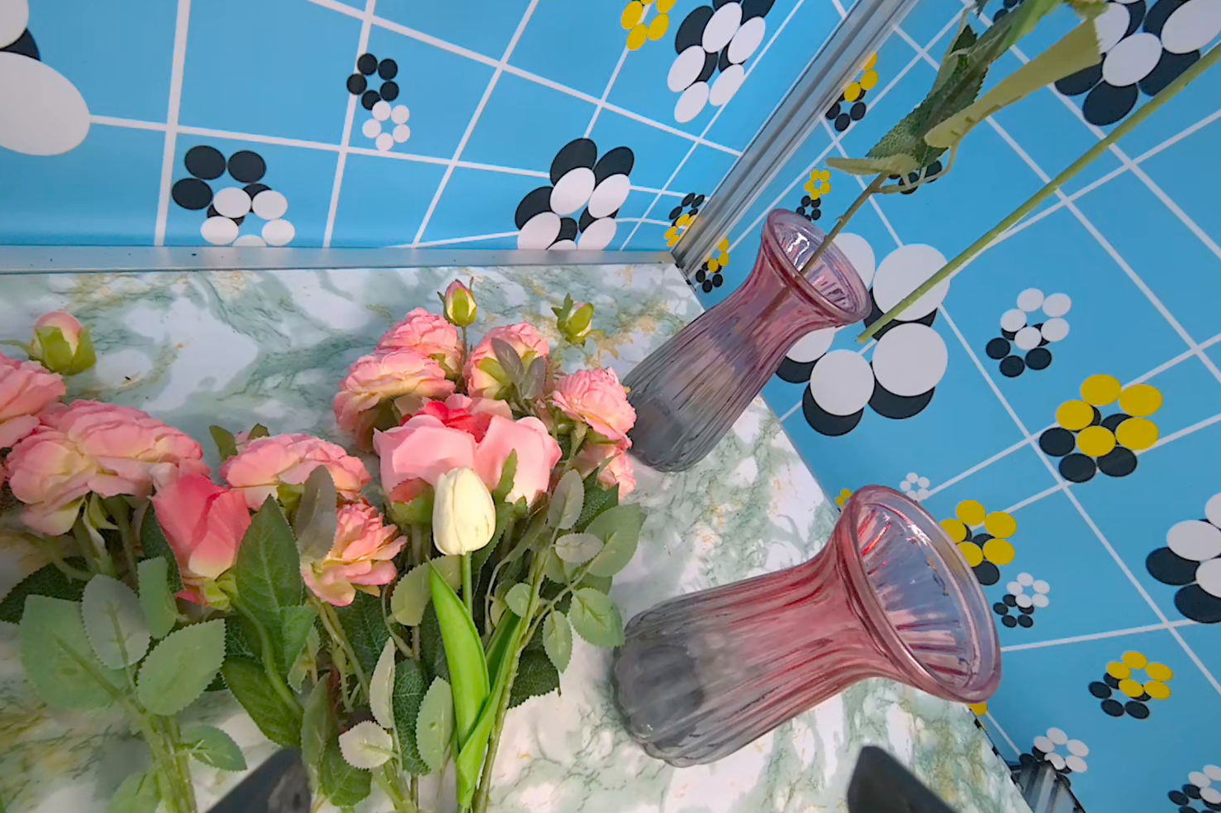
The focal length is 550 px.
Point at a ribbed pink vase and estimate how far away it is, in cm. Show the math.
Pixel: (731, 656)
Opposite edges: (615, 662), (976, 582)
Apparent size = sqrt((976 - 615)^2 + (662 - 582)^2) = 370 px
Actual size ≈ 21.5 cm
Distance from the camera = focal length * actual size / apparent size = 550 * 21.5 / 370 = 32.0 cm
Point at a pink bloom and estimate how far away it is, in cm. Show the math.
Pixel: (357, 567)
Opposite edges: (333, 543), (388, 584)
Apparent size = sqrt((388 - 333)^2 + (584 - 543)^2) = 69 px
Actual size ≈ 3.6 cm
Distance from the camera = focal length * actual size / apparent size = 550 * 3.6 / 69 = 28.7 cm
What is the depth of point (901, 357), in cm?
64.7
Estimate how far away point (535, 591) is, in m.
0.34
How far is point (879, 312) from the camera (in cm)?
65.5
